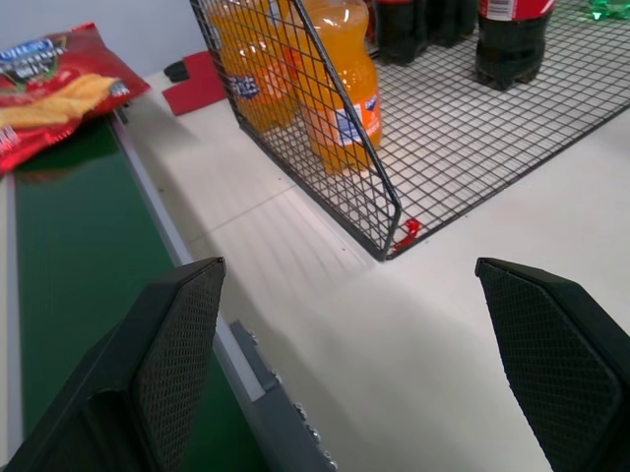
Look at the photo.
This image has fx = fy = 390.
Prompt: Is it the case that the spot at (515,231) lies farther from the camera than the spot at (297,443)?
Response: yes

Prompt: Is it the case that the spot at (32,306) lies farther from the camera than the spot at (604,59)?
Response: no

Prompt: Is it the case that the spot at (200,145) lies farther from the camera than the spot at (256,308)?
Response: yes

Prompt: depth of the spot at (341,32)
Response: ~25.4 centimetres

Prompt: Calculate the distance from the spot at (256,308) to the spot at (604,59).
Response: ~40.0 centimetres

